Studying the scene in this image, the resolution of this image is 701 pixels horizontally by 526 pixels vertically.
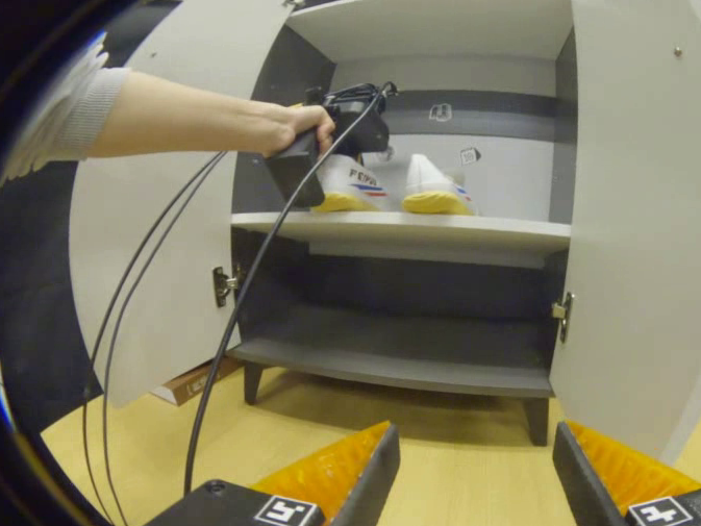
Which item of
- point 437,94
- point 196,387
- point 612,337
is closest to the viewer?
point 612,337

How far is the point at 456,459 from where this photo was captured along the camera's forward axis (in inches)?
13.18

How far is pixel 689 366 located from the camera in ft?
0.28

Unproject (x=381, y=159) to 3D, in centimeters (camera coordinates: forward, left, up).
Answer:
(68.1, -5.2, 24.7)

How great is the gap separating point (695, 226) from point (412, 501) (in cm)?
38.1

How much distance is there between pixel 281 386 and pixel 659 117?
25.41 inches

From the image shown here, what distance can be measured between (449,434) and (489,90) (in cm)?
72.9

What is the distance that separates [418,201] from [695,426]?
33.9cm

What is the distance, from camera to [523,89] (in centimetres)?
54.6

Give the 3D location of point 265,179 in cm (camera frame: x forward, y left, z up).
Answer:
(57.0, 16.2, 16.6)

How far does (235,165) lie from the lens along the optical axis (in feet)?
1.60

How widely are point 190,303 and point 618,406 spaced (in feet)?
1.57

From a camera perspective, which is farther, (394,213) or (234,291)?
(234,291)

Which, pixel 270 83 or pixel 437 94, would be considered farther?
pixel 437 94

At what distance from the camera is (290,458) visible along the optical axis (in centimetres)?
36.5

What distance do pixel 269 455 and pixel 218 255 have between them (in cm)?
31.3

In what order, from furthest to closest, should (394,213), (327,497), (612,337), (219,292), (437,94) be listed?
(437,94), (219,292), (394,213), (612,337), (327,497)

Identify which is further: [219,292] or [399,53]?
[399,53]

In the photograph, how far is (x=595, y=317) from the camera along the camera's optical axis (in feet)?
0.70

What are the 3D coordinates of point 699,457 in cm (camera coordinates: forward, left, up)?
(18.2, -44.5, -30.6)

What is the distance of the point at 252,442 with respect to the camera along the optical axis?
15.77 inches

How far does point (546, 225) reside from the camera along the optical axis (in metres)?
0.32

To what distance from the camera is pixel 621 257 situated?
0.18 meters
